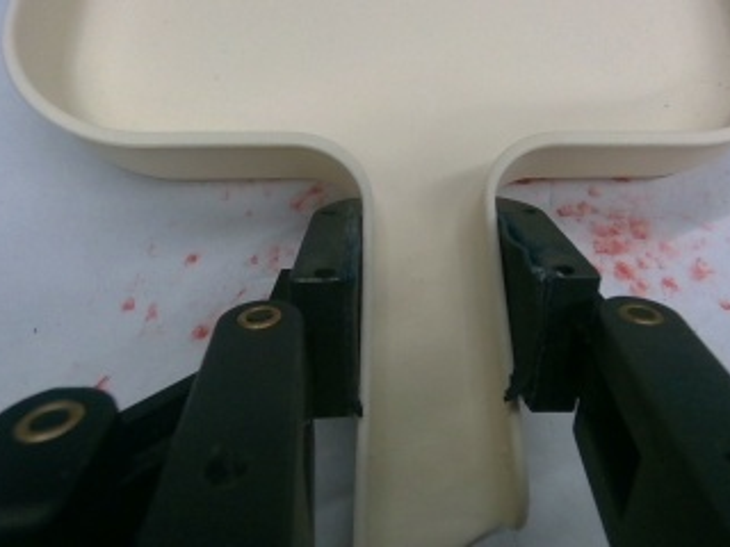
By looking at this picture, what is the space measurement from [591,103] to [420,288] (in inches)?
2.37

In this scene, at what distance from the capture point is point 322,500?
8.9 cm

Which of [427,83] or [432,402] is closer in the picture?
[432,402]

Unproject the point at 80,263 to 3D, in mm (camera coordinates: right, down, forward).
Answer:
(-63, -2, 115)

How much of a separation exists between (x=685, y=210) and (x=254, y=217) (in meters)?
0.101

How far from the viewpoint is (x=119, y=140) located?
0.091 metres

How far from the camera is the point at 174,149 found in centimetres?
9.2

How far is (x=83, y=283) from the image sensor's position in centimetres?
11.3

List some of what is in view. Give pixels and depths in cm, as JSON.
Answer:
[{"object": "cream dustpan", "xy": [407, 92], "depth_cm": 11.3}]

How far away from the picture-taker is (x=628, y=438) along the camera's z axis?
0.192 feet

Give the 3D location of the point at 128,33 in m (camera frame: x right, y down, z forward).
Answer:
(-0.056, -0.057, 0.121)

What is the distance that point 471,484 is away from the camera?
8.8cm

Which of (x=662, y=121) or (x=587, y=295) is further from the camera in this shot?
(x=662, y=121)

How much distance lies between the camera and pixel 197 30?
0.121 metres

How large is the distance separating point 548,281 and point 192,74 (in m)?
0.095

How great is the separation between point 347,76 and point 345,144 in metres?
0.018

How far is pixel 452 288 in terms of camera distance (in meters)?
0.097
